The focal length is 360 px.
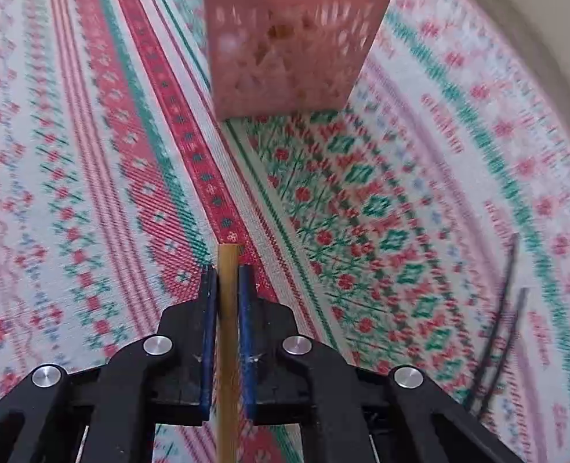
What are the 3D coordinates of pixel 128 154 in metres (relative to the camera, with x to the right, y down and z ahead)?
(-0.075, -0.036, 0.158)

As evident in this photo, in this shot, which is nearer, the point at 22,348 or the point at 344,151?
the point at 22,348

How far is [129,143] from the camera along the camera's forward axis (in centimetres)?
16.0

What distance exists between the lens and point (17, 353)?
12.5cm

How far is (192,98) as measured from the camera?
0.561 feet

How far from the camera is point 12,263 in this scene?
0.135 meters

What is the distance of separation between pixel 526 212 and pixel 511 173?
0.085 feet

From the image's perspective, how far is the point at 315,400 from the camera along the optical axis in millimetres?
68

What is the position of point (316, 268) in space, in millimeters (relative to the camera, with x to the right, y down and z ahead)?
(14, 16, 159)

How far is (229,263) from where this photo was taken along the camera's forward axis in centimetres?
12.2

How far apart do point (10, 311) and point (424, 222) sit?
20.7 cm

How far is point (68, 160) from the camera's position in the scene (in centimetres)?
15.2

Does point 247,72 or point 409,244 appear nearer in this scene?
point 247,72

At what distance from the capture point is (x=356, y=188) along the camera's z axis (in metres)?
0.171

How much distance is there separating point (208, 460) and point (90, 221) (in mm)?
121

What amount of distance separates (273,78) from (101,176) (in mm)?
93

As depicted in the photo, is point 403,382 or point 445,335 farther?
point 445,335
